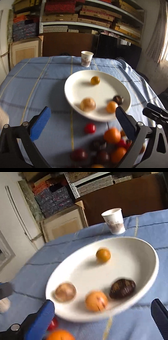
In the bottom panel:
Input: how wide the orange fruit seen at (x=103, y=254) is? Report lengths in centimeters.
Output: 3.9 cm
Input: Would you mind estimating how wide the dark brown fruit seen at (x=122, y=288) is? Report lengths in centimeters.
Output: 4.1 cm
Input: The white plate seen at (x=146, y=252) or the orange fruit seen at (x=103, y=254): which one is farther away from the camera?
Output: The orange fruit
